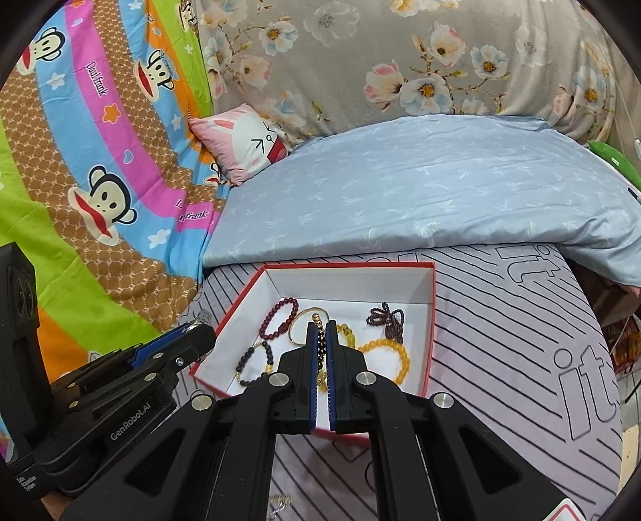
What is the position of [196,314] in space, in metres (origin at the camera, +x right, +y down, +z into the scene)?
(-0.230, 0.082, 0.412)

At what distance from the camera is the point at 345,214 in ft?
1.461

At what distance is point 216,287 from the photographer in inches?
18.10

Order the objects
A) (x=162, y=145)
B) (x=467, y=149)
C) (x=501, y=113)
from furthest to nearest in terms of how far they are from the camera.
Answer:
(x=501, y=113) → (x=162, y=145) → (x=467, y=149)

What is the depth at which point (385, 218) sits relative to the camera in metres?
0.394

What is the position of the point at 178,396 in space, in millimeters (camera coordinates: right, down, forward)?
(-204, 180, 276)

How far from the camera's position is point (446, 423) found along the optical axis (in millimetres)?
55

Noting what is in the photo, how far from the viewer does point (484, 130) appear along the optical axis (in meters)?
0.642

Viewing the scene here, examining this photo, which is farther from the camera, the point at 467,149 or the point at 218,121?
the point at 218,121

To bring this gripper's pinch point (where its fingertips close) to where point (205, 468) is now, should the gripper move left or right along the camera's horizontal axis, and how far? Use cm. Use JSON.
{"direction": "left", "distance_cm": 3.3}

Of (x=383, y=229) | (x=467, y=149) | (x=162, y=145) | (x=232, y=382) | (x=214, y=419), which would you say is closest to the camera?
(x=214, y=419)

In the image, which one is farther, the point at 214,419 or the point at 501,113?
the point at 501,113

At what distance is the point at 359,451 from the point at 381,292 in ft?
0.602

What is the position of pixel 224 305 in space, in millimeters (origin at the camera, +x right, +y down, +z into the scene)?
(-168, 63, 405)

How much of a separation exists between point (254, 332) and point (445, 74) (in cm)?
108.9

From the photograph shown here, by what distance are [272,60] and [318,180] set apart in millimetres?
683

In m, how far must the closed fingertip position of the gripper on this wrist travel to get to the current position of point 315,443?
0.147

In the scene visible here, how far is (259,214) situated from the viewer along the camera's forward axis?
571mm

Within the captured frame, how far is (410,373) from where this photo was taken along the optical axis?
22.4 centimetres

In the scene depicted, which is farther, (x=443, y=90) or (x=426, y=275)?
(x=443, y=90)

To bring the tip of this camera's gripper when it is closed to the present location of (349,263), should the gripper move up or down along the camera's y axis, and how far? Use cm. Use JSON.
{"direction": "up", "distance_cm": 4.4}

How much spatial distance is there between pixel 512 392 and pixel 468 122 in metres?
0.946

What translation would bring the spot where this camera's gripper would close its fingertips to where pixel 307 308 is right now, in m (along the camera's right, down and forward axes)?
(-0.022, 0.017, 0.214)

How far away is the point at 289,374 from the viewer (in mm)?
85

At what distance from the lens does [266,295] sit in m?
0.349

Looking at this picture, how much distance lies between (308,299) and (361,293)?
0.275 ft

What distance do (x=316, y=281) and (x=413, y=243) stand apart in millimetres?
154
